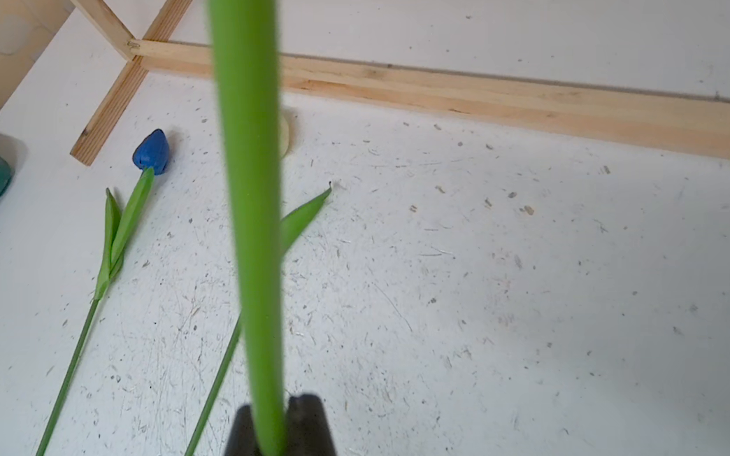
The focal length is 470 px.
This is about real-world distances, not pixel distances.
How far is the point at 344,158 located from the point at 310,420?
32.7 cm

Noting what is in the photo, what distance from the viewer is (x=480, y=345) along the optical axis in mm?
330

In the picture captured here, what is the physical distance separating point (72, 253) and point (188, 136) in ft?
0.543

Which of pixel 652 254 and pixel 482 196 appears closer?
pixel 652 254

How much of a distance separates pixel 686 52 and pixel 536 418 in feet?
0.850

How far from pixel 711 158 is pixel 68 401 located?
0.501 m

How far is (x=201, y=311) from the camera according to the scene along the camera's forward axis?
1.256ft

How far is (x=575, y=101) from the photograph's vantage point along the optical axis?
36.8 cm

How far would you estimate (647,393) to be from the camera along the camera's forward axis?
0.303 m

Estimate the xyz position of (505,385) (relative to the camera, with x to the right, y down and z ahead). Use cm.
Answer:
(7.9, 8.5, 31.9)

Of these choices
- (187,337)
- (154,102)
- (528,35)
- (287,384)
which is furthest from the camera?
(154,102)

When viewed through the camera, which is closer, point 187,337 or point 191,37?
point 187,337

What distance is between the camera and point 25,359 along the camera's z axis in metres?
0.408

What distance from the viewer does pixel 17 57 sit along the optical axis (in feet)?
2.048

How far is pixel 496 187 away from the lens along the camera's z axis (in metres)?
0.366

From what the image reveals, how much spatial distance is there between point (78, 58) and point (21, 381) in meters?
0.405

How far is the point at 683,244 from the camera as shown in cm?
32.6

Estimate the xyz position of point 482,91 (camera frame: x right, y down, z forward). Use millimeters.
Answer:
(89, -102, 386)

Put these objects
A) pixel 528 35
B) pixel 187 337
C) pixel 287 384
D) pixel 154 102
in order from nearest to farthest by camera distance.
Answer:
pixel 287 384
pixel 187 337
pixel 528 35
pixel 154 102

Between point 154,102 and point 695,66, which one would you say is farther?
point 154,102

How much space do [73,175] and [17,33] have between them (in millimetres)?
326

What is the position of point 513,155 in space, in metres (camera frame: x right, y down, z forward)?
(0.105, -0.052, 0.371)

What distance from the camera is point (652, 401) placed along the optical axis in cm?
30.2
